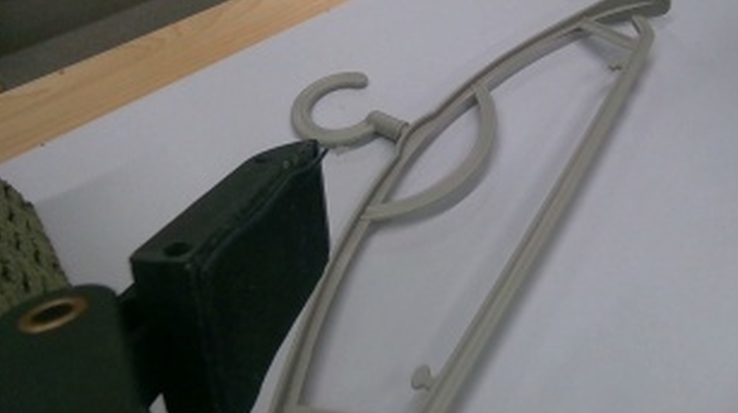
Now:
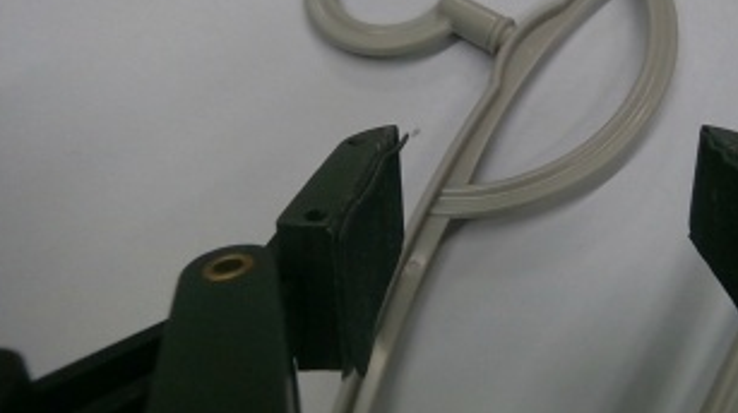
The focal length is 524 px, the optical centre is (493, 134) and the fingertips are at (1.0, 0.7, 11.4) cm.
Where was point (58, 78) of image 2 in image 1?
[142, 167]
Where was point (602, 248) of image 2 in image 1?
[454, 235]
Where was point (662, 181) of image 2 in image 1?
[489, 200]
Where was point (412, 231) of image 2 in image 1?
[348, 227]
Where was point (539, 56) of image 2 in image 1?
[421, 140]
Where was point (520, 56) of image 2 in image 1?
[411, 140]
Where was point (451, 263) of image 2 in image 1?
[371, 247]
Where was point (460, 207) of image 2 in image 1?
[376, 214]
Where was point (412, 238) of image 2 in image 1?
[348, 231]
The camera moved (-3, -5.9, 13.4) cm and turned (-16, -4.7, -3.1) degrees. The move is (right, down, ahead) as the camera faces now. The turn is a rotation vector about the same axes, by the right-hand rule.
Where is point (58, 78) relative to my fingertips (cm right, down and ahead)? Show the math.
In image 1: (142, 167)
Lens distortion: small
With the camera's turn undone = (142, 167) rotated by (16, 4.7, 3.1) degrees = (196, 3)
Parallax in x = 196 - 58 = 138 px
Pixels from centre = 196 - 493 = -297 px
Depth = (focal length * move right - pixels from centre * move ahead) / parallax = (524 * (-3) - (-297) * 13.4) / 138 = (-1572 - (-3979.8)) / 138 = 2407.8 / 138 = 17.4 cm
Right of the camera ~ -14.6 cm
Down from the camera ~ -1.9 cm
Offset = (right, down, depth) - fingertips = (-14.6, -1.9, 17.4) - (1.0, 0.7, 11.4) = (-15.6, -2.6, 6.0) cm
If I closed now, would that point be between the fingertips? no
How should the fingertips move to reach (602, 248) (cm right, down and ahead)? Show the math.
In image 1: (454, 235)
Lens distortion: small
With the camera's turn undone = (454, 235) rotated by (16, 4.7, 3.1) degrees = (496, 86)
Parallax in y = 86 - 248 = -162 px
Pixels from centre = 86 - 134 = -48 px
Depth = (focal length * move down - pixels from centre * move ahead) / parallax = (524 * (-5.9) - (-48) * 13.4) / (-162) = (-3091.6 - (-643.2)) / (-162) = -2448.4 / (-162) = 15.1 cm
Right of the camera = (x - centre x) * depth / focal length = (602 - 493) * 15.1 / 524 = 3.1 cm
Down from the camera = (y - centre y) * depth / focal length = (248 - 134) * 15.1 / 524 = 3.3 cm
Offset = (right, down, depth) - fingertips = (3.1, 3.3, 15.1) - (1.0, 0.7, 11.4) = (2.1, 2.6, 3.7) cm
If I closed now, would that point be between the fingertips? no
